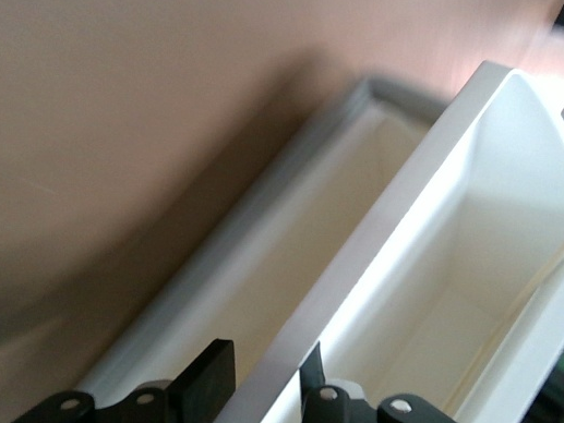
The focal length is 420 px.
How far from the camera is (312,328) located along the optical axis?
5.22 inches

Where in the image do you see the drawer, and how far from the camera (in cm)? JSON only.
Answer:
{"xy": [416, 230], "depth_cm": 22.6}

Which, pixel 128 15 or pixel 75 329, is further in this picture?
pixel 75 329

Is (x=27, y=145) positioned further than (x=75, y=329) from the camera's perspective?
No

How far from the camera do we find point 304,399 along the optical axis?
116mm

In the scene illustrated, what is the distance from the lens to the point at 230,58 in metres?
0.17

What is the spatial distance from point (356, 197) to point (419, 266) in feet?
0.24

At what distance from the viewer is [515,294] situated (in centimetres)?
26.9

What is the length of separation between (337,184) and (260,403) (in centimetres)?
11.8

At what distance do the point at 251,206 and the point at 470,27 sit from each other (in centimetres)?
25.5

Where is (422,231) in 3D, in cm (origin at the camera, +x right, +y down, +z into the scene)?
(7.8, 1.1, 23.2)

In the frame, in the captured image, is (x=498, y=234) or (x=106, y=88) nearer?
(x=106, y=88)

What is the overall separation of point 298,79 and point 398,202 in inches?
3.58

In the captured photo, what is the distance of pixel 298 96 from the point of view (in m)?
0.21

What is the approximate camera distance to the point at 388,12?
0.758ft

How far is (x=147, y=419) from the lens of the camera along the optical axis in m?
0.10

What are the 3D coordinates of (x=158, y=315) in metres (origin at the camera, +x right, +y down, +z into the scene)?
(-0.059, 0.050, 0.203)

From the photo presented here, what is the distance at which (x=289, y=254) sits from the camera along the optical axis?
20.9 centimetres
